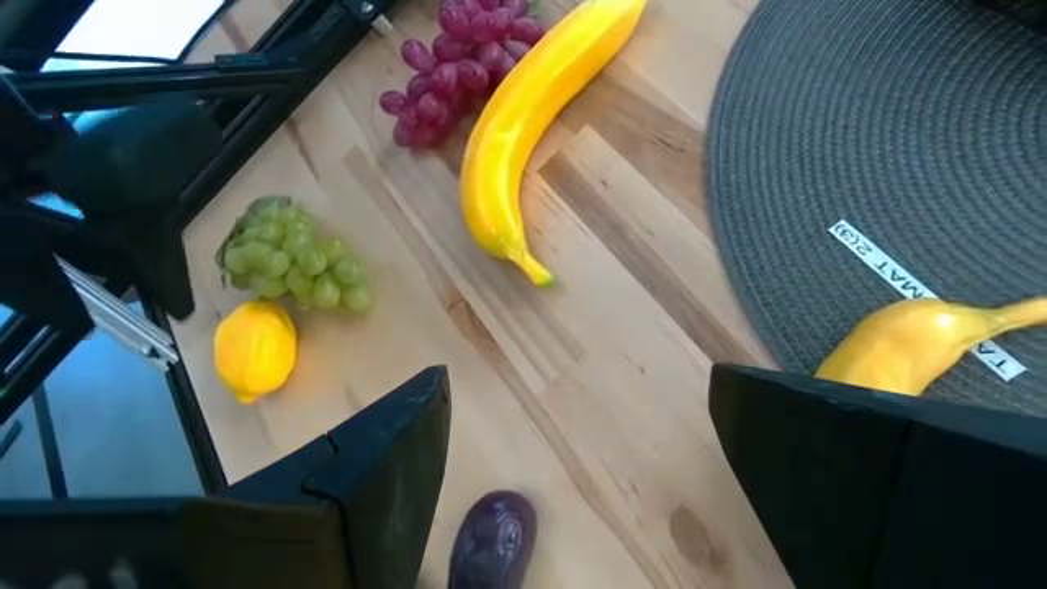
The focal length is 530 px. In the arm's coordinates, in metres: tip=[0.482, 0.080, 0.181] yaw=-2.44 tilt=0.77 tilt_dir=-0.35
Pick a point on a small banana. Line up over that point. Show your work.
Small banana: pixel (933, 334)
Going straight down, the gripper lands at: (712, 427)
Gap right in the picture ≈ 0.094 m
Gap up in the picture ≈ 0.033 m
Picture right, in the arm's axes = (cos(yaw), sin(yaw)) = (cos(-2.44), sin(-2.44)) = (-0.764, -0.645)
Picture up, in the arm's axes = (-sin(yaw), cos(yaw)) = (0.645, -0.764)
Move = gap right * picture right + gap up * picture up = 0.094 * (-0.764, -0.645) + 0.033 * (0.645, -0.764) = (-0.051, -0.086) m
Goal = tip + move = (0.482, 0.080) + (-0.051, -0.086) = (0.431, -0.006) m
Distance to move = sqrt((-0.051)^2 + (-0.086)^2) = 0.100 m
Already lined up (within 0.02 m)? 0.100 >= 0.02, so no
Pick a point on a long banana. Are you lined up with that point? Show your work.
Long banana: pixel (511, 125)
Going straight down, the gripper lands at: (712, 427)
Gap right in the picture ≈ -0.096 m
Gap up in the picture ≈ 0.178 m
Picture right, in the arm's axes = (cos(yaw), sin(yaw)) = (cos(-2.44), sin(-2.44)) = (-0.764, -0.645)
Picture up, in the arm's axes = (-sin(yaw), cos(yaw)) = (0.645, -0.764)
Move = gap right * picture right + gap up * picture up = -0.096 * (-0.764, -0.645) + 0.178 * (0.645, -0.764) = (0.188, -0.074) m
Goal = tip + move = (0.482, 0.080) + (0.188, -0.074) = (0.670, 0.006) m
Distance to move = sqrt(0.188^2 + (-0.074)^2) = 0.202 m
Lined up (within 0.02 m)? 0.202 >= 0.02, so no
